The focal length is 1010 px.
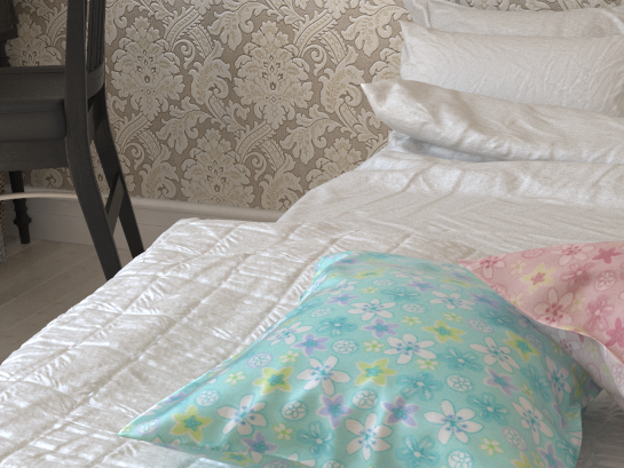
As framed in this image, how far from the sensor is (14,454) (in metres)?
0.95

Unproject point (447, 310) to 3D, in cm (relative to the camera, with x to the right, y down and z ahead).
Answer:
(12, 7, 88)

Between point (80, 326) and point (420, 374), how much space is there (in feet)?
1.67

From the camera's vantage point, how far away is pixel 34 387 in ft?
3.44

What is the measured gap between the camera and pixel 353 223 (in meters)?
1.59

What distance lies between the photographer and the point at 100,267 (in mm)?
2820

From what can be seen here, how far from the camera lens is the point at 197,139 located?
274 centimetres

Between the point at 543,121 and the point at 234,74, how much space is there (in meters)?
1.03

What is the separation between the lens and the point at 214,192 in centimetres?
277

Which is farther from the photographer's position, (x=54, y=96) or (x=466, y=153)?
(x=54, y=96)

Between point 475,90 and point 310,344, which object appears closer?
point 310,344

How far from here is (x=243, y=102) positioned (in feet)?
8.68

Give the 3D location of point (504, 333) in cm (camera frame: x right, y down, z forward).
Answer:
(17, 9, 86)

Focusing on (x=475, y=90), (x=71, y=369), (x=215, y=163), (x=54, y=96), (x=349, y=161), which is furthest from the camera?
(x=215, y=163)

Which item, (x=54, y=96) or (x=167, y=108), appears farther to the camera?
(x=167, y=108)

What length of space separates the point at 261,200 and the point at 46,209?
0.70 metres

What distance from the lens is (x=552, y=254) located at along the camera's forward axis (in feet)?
2.93

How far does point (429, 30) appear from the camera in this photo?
6.94ft

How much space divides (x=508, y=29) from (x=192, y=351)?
1.27m

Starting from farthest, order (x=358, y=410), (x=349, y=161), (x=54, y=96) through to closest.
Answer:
(x=349, y=161) → (x=54, y=96) → (x=358, y=410)

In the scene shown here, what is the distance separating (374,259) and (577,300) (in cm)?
26

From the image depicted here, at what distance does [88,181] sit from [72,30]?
0.31 metres

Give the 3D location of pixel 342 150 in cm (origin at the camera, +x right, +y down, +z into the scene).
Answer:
(8, -21, 257)
